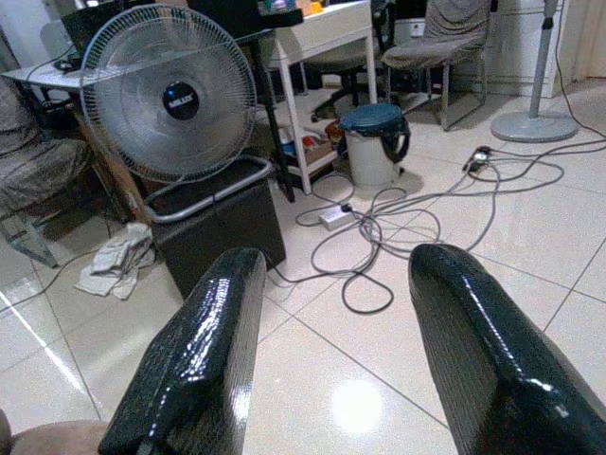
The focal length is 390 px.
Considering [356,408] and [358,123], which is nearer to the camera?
[356,408]

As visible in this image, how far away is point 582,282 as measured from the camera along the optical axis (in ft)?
3.40

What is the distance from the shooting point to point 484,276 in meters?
0.08

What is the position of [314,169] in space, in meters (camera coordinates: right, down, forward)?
(0.032, -0.244, 1.603)

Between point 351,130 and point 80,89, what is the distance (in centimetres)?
88.5

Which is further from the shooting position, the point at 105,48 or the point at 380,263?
the point at 380,263

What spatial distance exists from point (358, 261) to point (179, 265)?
21.40 inches

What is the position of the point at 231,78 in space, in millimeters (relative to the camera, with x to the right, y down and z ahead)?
(-207, -409, 1054)

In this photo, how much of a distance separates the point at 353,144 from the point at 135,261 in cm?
90.9

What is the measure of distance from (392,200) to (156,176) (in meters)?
0.85

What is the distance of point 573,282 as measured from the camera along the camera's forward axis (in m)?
1.04

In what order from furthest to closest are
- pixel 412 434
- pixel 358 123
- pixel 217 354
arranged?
pixel 358 123 → pixel 412 434 → pixel 217 354

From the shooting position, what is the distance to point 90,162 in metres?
1.53

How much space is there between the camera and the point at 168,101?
3.149 ft

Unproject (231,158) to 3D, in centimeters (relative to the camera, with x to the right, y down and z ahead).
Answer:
(-22.3, -20.5, 114.3)

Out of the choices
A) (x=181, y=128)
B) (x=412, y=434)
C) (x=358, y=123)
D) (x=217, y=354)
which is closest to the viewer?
(x=217, y=354)

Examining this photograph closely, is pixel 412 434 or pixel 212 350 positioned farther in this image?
pixel 412 434

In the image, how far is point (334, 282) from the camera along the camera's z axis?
1.18m

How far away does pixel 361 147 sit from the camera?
4.847ft

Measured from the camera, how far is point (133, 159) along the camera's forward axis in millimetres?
998

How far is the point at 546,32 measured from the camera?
1.55 m

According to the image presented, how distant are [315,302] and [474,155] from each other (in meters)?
0.97

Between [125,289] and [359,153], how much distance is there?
0.97 m
